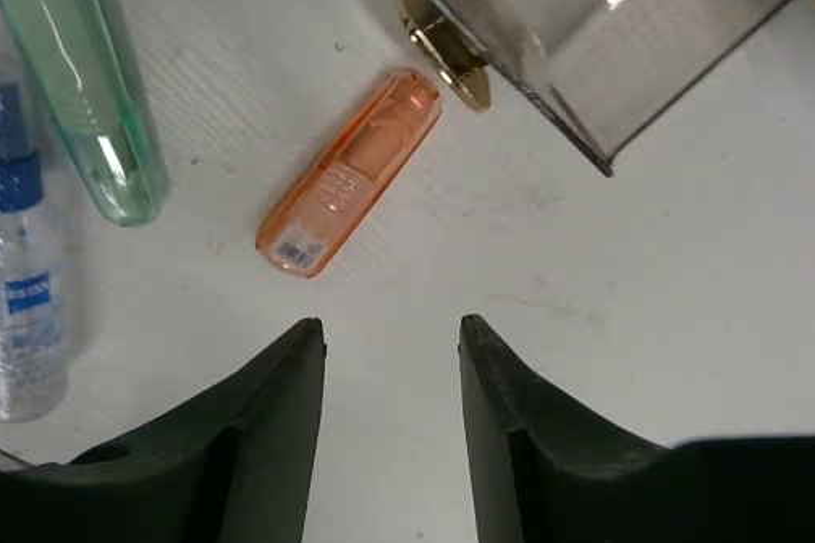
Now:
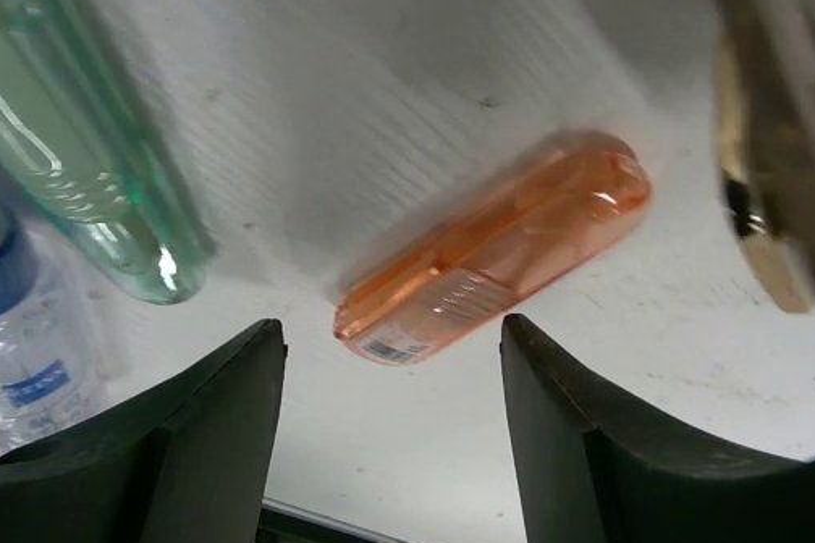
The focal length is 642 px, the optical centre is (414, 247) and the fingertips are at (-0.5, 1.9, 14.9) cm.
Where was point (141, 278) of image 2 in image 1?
[119, 193]
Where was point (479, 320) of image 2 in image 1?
[356, 215]
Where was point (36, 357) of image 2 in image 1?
[36, 260]
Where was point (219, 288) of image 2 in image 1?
[171, 219]
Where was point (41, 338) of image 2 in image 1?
[42, 246]
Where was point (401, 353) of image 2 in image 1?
[303, 254]
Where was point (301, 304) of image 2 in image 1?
[231, 229]
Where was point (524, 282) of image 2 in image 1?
[381, 173]
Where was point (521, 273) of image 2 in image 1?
[378, 165]
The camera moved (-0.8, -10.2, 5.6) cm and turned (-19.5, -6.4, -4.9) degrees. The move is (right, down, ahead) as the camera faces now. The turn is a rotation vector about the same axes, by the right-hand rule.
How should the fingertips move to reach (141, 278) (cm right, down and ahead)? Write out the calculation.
In image 1: (119, 193)
Lens distortion: small
With the camera's turn undone = (119, 193) rotated by (19.5, 6.4, 4.9) degrees = (194, -59)
Parallax in y = -59 − 278 = -337 px
Pixels from centre = -59 − 247 = -306 px
Depth = (focal length × move down − pixels from centre × move ahead) ÷ parallax = (642 × (-10.2) − (-306) × 5.6) ÷ (-337) = (-6548.4 − (-1713.6)) ÷ (-337) = -4834.8 ÷ (-337) = 14.3 cm
Right of the camera = (x − centre x) × depth ÷ focal length = (141 − 414) × 14.3 ÷ 642 = -6.1 cm
Down from the camera = (y − centre y) × depth ÷ focal length = (278 − 247) × 14.3 ÷ 642 = 0.7 cm
From the fingertips = (right, down, depth) − fingertips = (-6.1, 0.7, 14.3) − (-0.5, 1.9, 14.9) = (-5.6, -1.2, -0.6) cm
Between the fingers? no
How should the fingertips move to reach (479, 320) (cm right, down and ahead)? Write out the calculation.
In image 1: (356, 215)
Lens distortion: small
With the camera's turn undone = (356, 215) rotated by (19.5, 6.4, 4.9) degrees = (440, -19)
Parallax in y = -19 − 320 = -339 px
Pixels from centre = -19 − 247 = -266 px
Depth = (focal length × move down − pixels from centre × move ahead) ÷ parallax = (642 × (-10.2) − (-266) × 5.6) ÷ (-339) = (-6548.4 − (-1489.6)) ÷ (-339) = -5058.8 ÷ (-339) = 14.9 cm
Right of the camera = (x − centre x) × depth ÷ focal length = (479 − 414) × 14.9 ÷ 642 = 1.5 cm
Down from the camera = (y − centre y) × depth ÷ focal length = (320 − 247) × 14.9 ÷ 642 = 1.7 cm
From the fingertips = (right, down, depth) − fingertips = (1.5, 1.7, 14.9) − (-0.5, 1.9, 14.9) = (2.0, -0.2, 0.0) cm
Between the fingers? maybe
